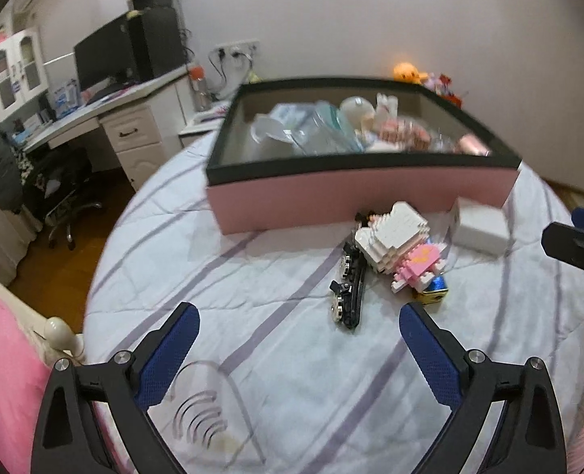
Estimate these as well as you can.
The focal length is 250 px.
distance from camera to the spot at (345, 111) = 24.9 cm
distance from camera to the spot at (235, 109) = 25.8 cm
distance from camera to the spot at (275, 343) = 12.8 cm
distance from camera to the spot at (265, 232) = 18.6 cm
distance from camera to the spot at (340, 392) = 10.6 cm
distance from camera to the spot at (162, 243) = 18.2 cm
